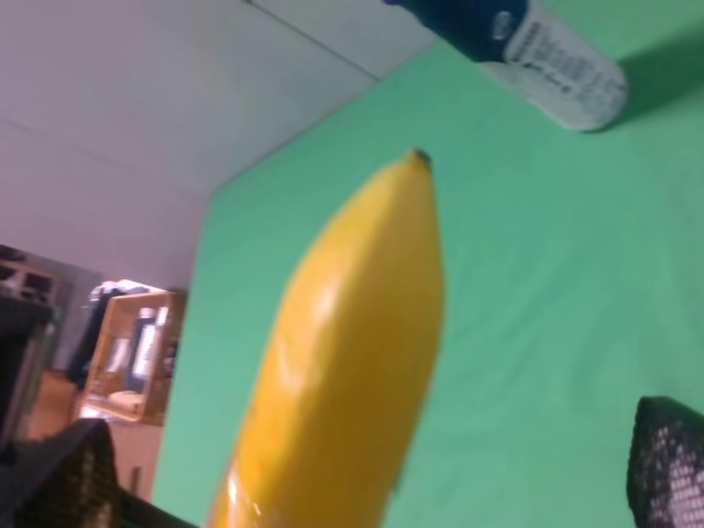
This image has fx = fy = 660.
Along the camera's viewing axis, the blue-capped white bottle at pixel (528, 44) is 15 inches out.
The distance of the surface at (370, 396) from the blue-capped white bottle at pixel (528, 44) is about 13 inches.
Of the surface at (86, 414) and the surface at (358, 441), nearest the camera position is the surface at (358, 441).
Seen from the camera, the surface at (370, 396) lies at a depth of 4 inches.
By my estimate, the surface at (95, 250) is 42 inches from the camera.
